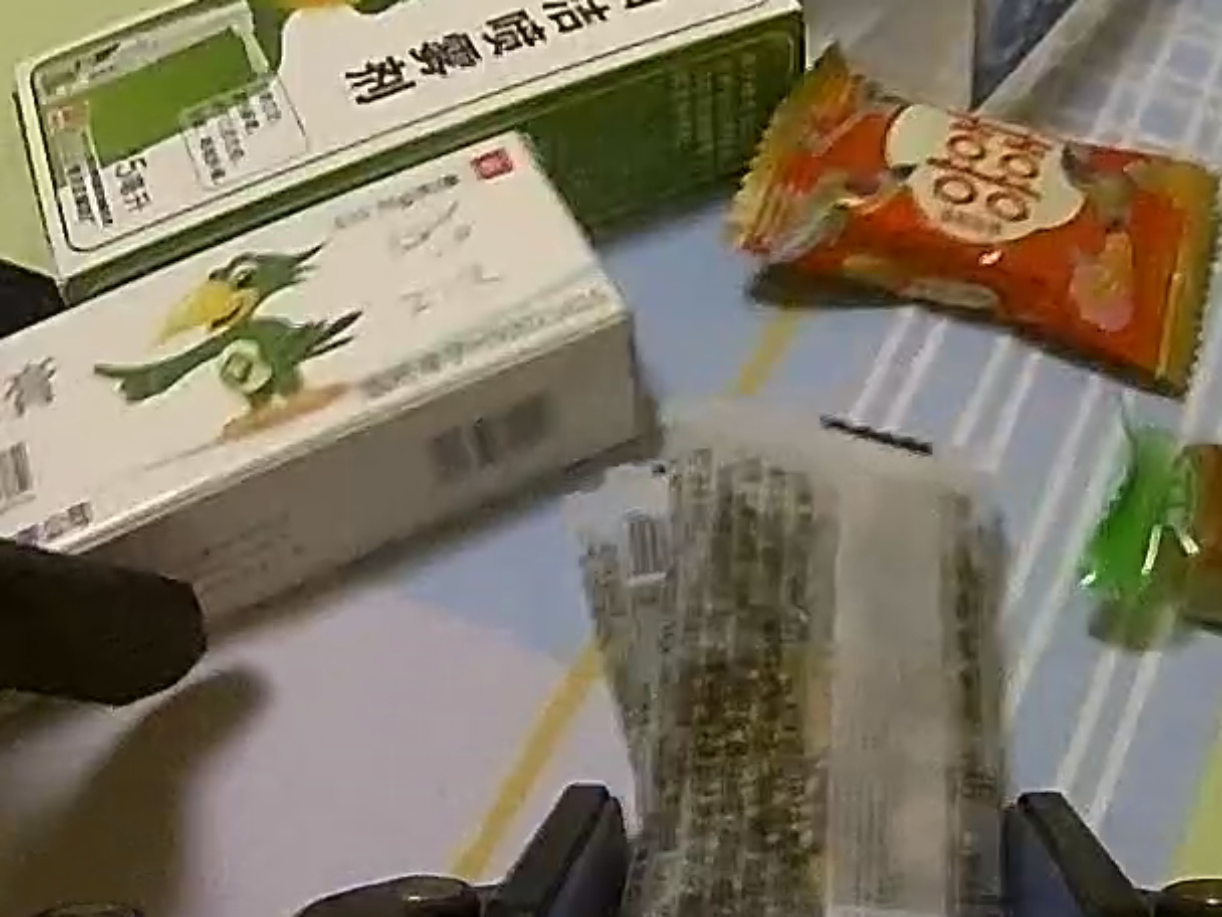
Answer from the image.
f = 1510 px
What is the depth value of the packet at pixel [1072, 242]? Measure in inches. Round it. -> It's 8 in away.
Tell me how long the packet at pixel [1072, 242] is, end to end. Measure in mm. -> Approximately 68 mm.
